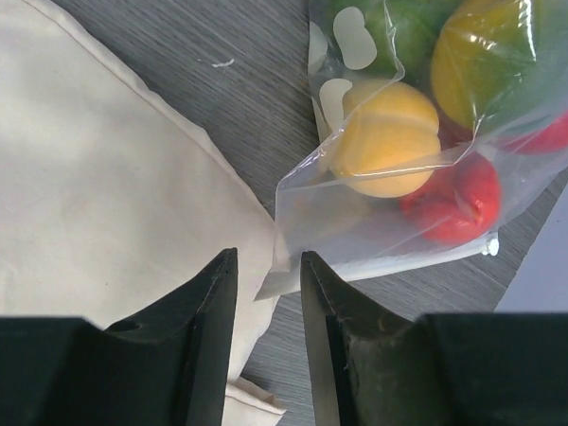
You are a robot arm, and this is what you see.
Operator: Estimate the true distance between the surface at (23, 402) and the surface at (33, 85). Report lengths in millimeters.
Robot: approximately 154 mm
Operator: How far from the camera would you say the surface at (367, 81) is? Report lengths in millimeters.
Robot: approximately 180 mm
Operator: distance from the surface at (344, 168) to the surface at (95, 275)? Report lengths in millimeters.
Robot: approximately 120 mm
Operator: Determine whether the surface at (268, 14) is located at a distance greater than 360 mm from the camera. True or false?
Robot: false
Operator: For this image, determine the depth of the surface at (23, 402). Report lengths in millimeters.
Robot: approximately 30 mm
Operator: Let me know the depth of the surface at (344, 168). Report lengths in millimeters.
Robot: approximately 176 mm
